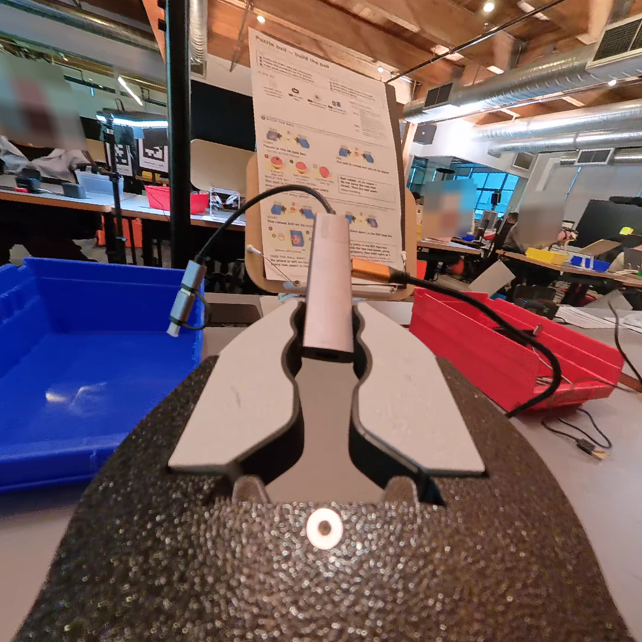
In camera coordinates, the spot at (188,198) has a depth of 77.1 centimeters.
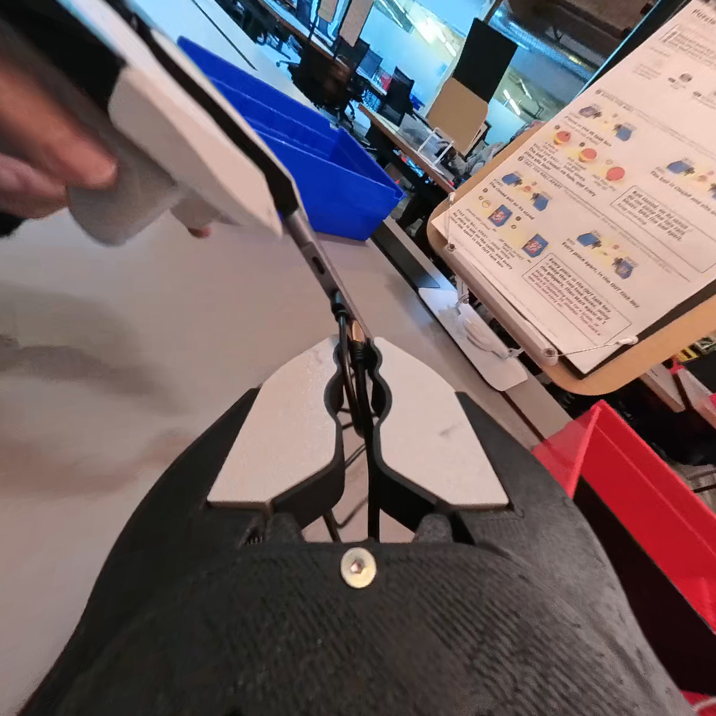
In camera coordinates, the usb-c plug located at (356,332) has a depth of 13.4 centimeters.
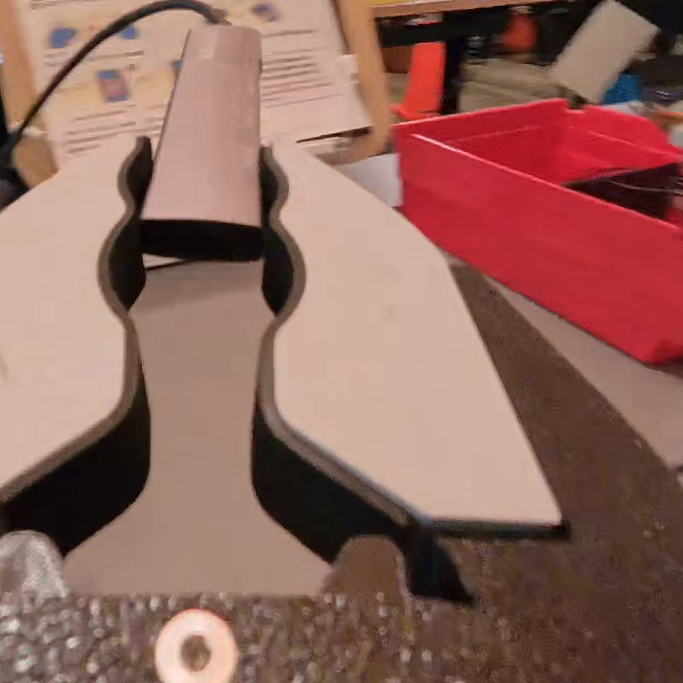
In camera coordinates, the hub located at (202,139) has a depth of 11.8 centimeters.
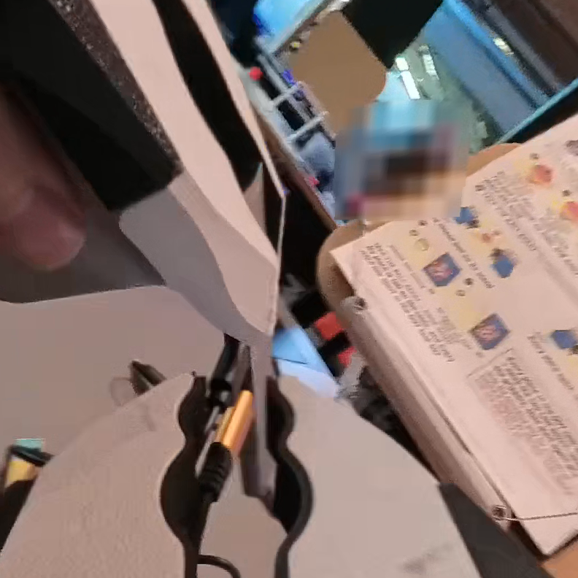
In camera coordinates, the orange plug located at (233,427) has a depth of 13.7 centimeters.
